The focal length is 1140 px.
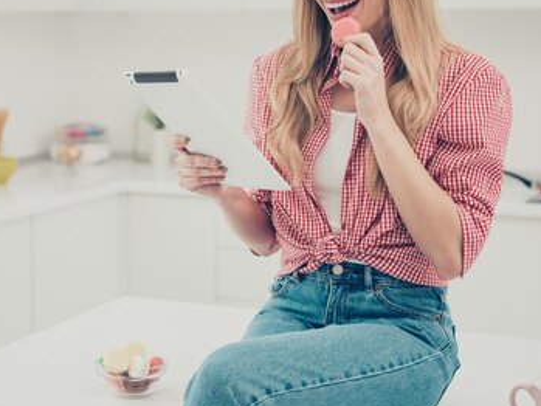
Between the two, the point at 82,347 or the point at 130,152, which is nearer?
the point at 82,347

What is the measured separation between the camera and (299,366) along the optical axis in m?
1.50

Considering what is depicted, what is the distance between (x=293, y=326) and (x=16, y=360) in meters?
0.45

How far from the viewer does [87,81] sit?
14.4 feet

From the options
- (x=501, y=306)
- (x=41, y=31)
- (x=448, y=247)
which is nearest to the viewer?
(x=448, y=247)

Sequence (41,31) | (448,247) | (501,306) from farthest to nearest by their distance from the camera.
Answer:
(41,31) → (501,306) → (448,247)

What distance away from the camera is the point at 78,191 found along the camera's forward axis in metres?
3.55

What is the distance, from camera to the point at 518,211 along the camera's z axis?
3299mm

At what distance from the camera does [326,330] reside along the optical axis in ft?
5.27

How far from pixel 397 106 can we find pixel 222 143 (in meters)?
0.29

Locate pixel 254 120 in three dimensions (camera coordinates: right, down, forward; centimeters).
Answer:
(-3, -15, 200)

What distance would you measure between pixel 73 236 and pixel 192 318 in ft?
5.18

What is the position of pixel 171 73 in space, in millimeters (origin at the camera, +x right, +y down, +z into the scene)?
(-131, -171, 1499)

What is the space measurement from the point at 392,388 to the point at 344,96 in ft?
1.82

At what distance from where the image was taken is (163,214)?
3.77 metres

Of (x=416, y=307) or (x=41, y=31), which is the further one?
(x=41, y=31)

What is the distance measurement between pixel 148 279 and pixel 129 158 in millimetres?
660

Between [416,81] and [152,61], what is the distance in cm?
264

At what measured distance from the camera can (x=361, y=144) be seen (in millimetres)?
1797

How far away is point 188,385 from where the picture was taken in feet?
5.06

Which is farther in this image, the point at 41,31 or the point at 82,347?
the point at 41,31

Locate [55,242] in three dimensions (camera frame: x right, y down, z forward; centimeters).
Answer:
(-66, 12, 345)

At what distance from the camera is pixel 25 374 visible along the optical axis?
5.74 ft
